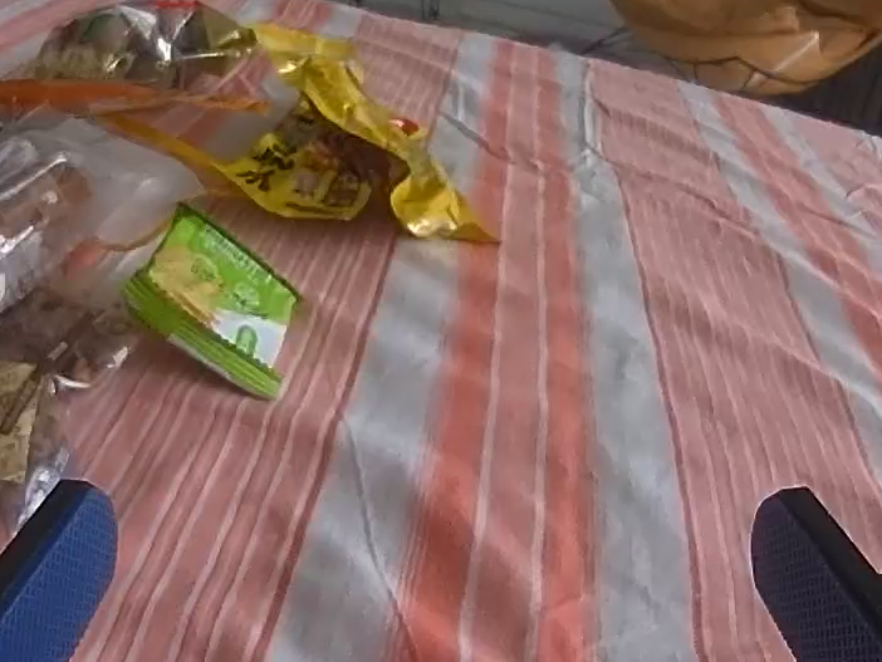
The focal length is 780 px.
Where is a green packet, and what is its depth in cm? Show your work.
Location: (219, 298)
Edge pixels: (152, 256), (281, 344)
Span in the image = √((281 - 152)² + (344 - 256)²) = 156 px
True span ≈ 5.0 cm
Distance = focal length × true span / span in the image = 780 × 5.0 / 156 = 25.0 cm
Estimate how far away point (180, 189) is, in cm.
24.6
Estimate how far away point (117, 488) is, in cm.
19.2
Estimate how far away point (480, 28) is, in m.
2.750
